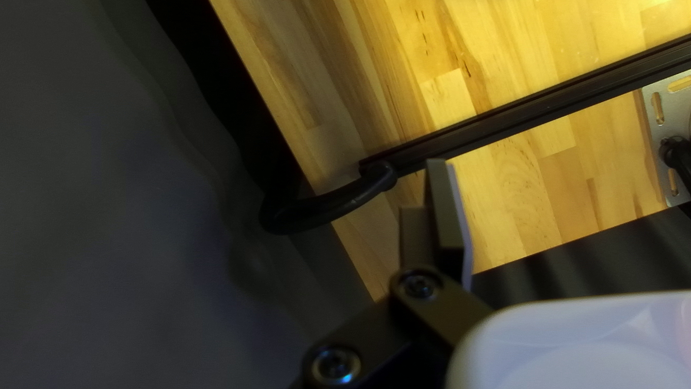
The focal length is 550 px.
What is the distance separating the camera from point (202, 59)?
0.46 meters

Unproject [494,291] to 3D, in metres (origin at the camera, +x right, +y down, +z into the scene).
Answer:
(0.143, 0.093, 0.523)

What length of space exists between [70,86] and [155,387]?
0.22 meters

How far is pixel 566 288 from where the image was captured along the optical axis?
522 mm

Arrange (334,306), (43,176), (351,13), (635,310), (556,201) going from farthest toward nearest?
(334,306) → (556,201) → (351,13) → (43,176) → (635,310)

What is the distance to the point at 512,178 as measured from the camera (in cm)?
47.1

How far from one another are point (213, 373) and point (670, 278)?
0.42m

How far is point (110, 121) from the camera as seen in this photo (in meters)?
0.42

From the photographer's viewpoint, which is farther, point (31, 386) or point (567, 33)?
point (567, 33)

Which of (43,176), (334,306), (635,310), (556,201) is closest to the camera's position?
(635,310)

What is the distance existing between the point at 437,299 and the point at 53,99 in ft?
1.20

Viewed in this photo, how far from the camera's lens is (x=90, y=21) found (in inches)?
17.11

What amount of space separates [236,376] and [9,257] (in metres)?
0.19

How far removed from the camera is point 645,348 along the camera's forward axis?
70mm

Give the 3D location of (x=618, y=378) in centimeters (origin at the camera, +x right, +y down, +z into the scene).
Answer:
(3.4, 2.3, 6.6)

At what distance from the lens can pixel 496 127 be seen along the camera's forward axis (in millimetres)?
439

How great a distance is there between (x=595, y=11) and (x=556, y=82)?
5.9 cm

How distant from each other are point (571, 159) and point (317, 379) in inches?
16.65

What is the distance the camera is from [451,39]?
0.42 metres

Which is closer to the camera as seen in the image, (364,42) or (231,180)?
(364,42)

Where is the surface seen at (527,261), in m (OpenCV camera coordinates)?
(0.173, 0.064, 0.513)

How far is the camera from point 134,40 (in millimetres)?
449

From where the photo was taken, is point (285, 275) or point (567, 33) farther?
point (285, 275)
